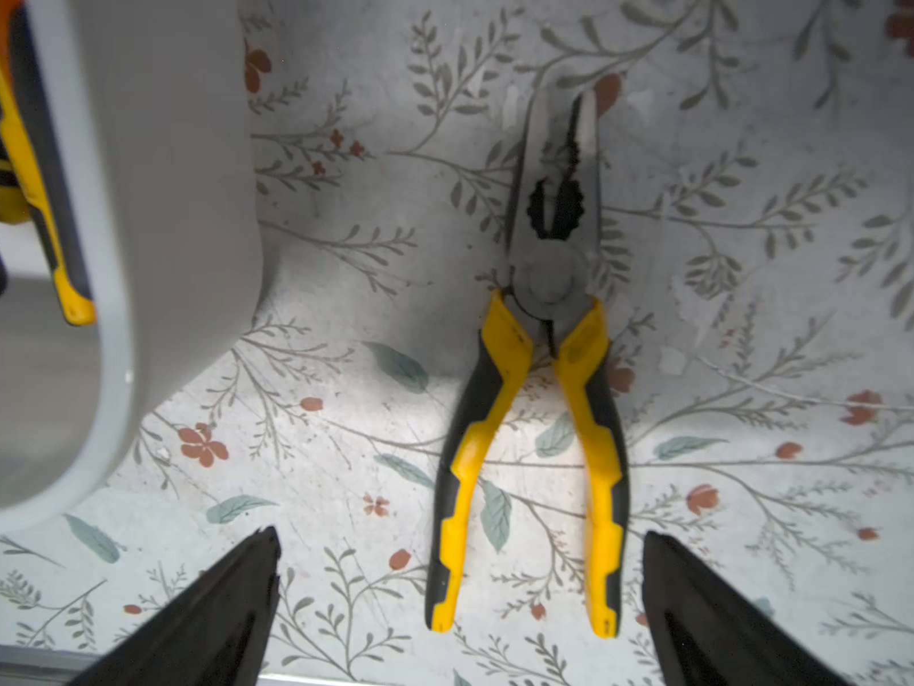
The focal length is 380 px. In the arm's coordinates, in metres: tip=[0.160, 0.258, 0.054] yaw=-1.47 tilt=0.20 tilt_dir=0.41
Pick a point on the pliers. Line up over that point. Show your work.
Pliers: at (548, 310)
Spot straight below the gripper: (473, 479)
Offset right in the image ≈ 0.020 m
Offset up in the image ≈ 0.052 m
Image right, in the arm's axes = (cos(yaw), sin(yaw)) = (cos(-1.47), sin(-1.47)) = (0.101, -0.995)
Image up, in the arm's axes = (-sin(yaw), cos(yaw)) = (0.995, 0.101)
Move = offset right × image right + offset up × image up = 0.020 × (0.101, -0.995) + 0.052 × (0.995, 0.101) = (0.054, -0.015) m
Goal = tip + move = (0.160, 0.258) + (0.054, -0.015) = (0.214, 0.243) m
Length of the move = √(0.054² + (-0.015)²) = 0.056 m
Lined up already (within 0.02 m)? 0.056 ≥ 0.02, so no
